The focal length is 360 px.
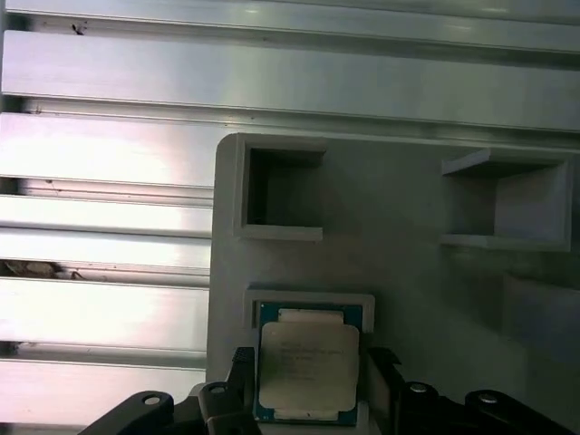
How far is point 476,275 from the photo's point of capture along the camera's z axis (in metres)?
0.17

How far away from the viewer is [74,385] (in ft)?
0.57

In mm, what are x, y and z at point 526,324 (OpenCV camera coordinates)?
(106, 46, 158)

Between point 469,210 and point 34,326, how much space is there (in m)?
0.22

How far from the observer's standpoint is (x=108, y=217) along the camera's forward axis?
0.17m

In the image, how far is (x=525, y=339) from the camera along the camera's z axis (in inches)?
6.28

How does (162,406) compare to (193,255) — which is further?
(193,255)

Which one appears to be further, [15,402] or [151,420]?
[15,402]

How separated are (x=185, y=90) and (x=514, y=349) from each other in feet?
0.67

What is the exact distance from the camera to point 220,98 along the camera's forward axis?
0.572ft

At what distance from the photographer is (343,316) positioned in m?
0.16

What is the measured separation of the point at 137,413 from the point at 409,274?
0.415ft

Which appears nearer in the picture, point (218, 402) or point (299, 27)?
point (218, 402)

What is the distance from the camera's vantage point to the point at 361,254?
17.0cm

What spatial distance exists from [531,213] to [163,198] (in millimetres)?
164

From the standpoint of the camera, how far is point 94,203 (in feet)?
0.57

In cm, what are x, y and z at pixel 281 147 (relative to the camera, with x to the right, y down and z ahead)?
(-0.3, -2.8, 13.5)

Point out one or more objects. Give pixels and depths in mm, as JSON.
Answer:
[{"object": "ribbed aluminium slat table", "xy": [109, 180], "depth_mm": 174}, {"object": "matte grey moulded holder plate", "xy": [426, 298], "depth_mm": 171}]
